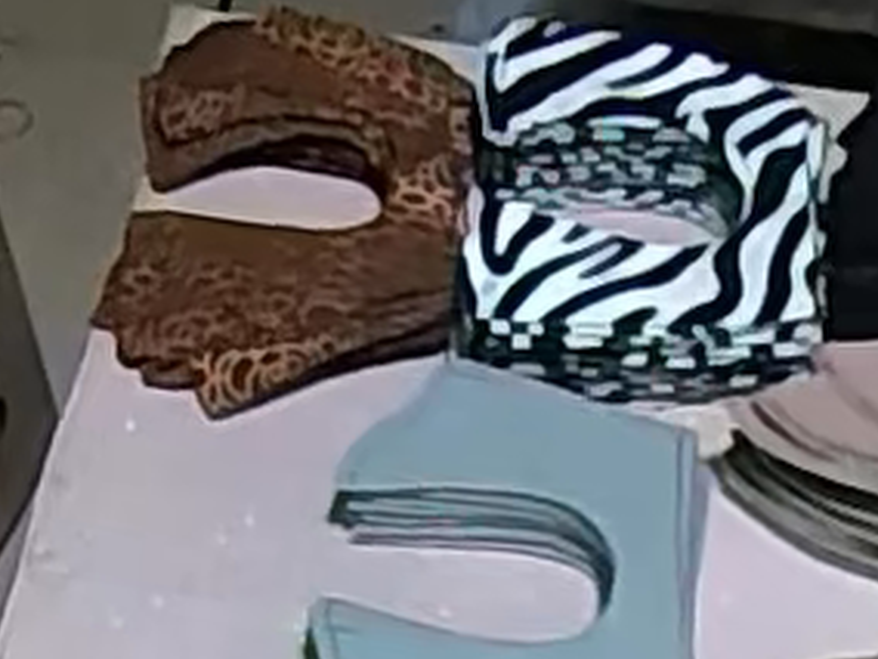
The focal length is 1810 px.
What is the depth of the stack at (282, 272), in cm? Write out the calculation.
Edges: (279, 8), (279, 397)
Physical size ≈ 15.6 cm
Size in the image = 397 − 8 = 389 px
Depth = focal length × physical size / size in the image = 1810 × 15.6 / 389 = 72.6 cm
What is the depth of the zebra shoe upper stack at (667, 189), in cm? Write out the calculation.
Edges: (638, 33), (638, 403)
Physical size ≈ 14.2 cm
Size in the image = 403 − 33 = 370 px
Depth = focal length × physical size / size in the image = 1810 × 14.2 / 370 = 69.5 cm
